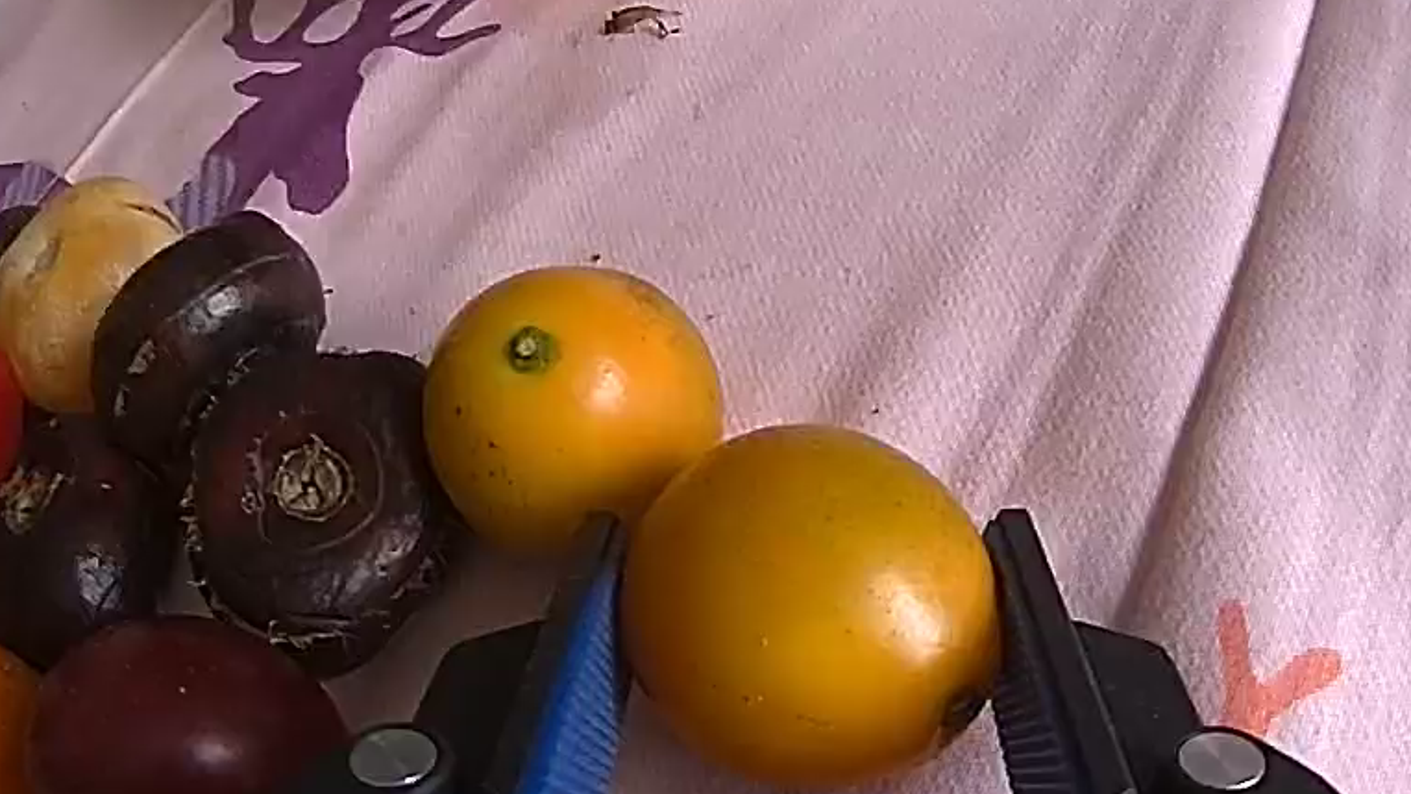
How wide do my fingers need to spread to hold the round orange fruit at column 574, row 387? Answer: roughly 0.035 meters
If I'm looking through this camera, how far away is the round orange fruit at column 574, row 387? Answer: roughly 0.122 meters
